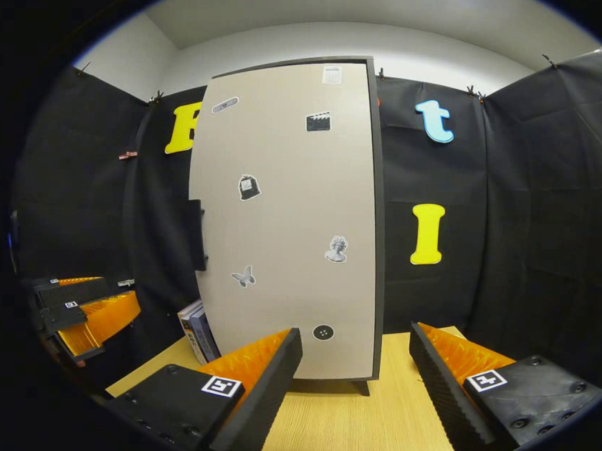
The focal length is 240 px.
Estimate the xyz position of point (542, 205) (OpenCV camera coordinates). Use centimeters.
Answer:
(93.6, -9.7, 51.9)

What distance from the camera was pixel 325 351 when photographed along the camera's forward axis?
0.407m

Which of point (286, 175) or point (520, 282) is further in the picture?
point (520, 282)

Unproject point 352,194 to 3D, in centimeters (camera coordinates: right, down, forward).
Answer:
(8.8, -6.1, 38.3)

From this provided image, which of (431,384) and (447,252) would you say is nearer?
(431,384)

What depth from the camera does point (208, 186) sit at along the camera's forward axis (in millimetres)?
421

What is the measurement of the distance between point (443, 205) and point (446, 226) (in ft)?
0.398

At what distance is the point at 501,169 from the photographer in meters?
0.798

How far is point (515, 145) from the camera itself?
659mm

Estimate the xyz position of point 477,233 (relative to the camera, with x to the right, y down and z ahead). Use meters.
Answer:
(0.915, 0.050, 0.941)

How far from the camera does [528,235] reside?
23.98 inches

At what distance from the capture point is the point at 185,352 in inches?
27.07

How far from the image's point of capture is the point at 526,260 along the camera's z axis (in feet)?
1.995

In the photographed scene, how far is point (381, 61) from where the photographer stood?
975 millimetres

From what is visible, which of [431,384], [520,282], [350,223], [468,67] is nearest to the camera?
[431,384]

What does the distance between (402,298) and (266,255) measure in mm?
897

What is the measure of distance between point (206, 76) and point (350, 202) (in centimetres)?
139.8

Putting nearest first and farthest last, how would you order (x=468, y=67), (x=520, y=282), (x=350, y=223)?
(x=350, y=223)
(x=520, y=282)
(x=468, y=67)

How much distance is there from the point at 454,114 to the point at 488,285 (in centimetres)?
110.3

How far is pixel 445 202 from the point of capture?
3.161 feet

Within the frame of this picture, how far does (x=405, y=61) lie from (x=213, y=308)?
1653 millimetres

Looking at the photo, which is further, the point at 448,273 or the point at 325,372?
the point at 448,273

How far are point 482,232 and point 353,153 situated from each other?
104.1cm
